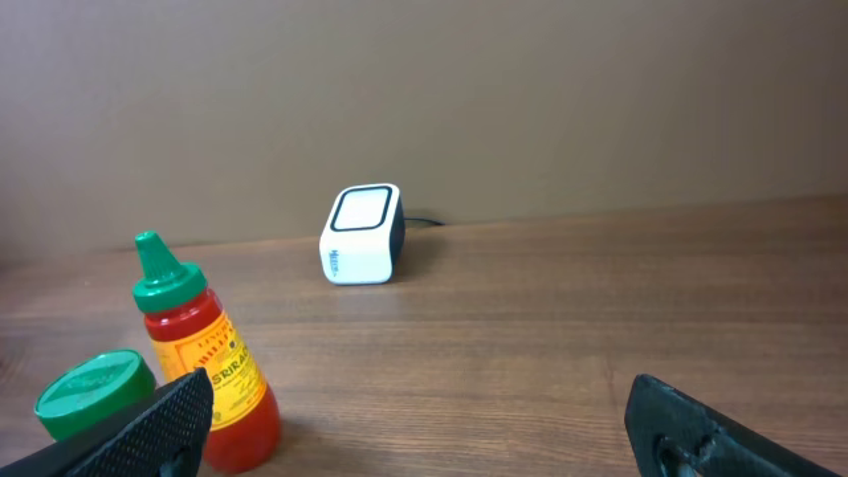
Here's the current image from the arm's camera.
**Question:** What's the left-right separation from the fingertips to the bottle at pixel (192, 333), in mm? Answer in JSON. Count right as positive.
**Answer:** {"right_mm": -140}

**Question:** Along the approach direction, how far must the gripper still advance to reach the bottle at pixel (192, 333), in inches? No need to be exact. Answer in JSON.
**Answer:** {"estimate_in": 6}

